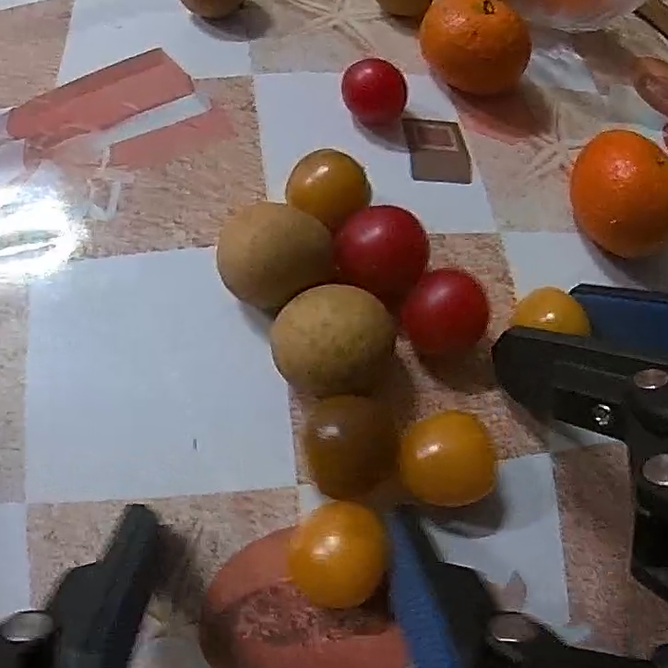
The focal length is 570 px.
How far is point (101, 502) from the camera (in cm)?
12.6
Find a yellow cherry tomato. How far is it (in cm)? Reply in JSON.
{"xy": [339, 547], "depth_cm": 11.1}
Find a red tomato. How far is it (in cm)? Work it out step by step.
Position in the image: (447, 310)
Endpoints: (435, 271), (454, 351)
Apparent size = √((454 − 435)² + (351 − 271)²) = 82 px
Physical size ≈ 1.9 cm
Distance = focal length × physical size ÷ apparent size = 570 × 1.9 ÷ 82 = 13.2 cm
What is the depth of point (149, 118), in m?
0.158
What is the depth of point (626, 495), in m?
0.128
